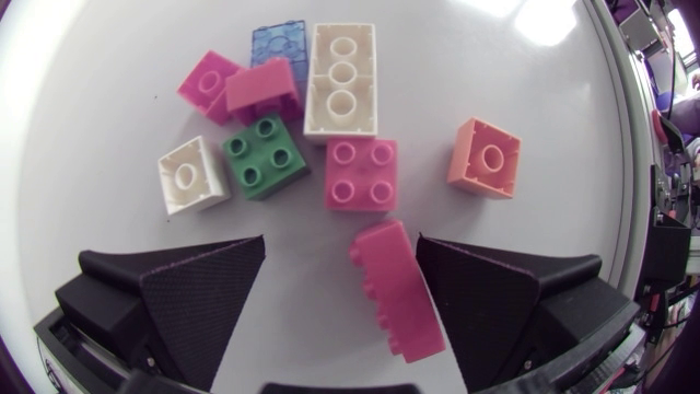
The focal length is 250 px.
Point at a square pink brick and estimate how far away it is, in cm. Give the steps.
Pixel: (361, 173)
Edge pixels: (360, 138), (360, 211)
Size in the image = 211 - 138 = 73 px
Physical size: about 3.1 cm
Depth = focal length * physical size / size in the image = 250 * 3.1 / 73 = 10.6 cm
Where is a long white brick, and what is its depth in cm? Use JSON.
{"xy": [340, 81], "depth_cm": 11.4}
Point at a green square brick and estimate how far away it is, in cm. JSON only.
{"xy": [264, 157], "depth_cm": 10.9}
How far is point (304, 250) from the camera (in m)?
0.122
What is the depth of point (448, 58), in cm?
13.2
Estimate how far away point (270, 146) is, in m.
0.109
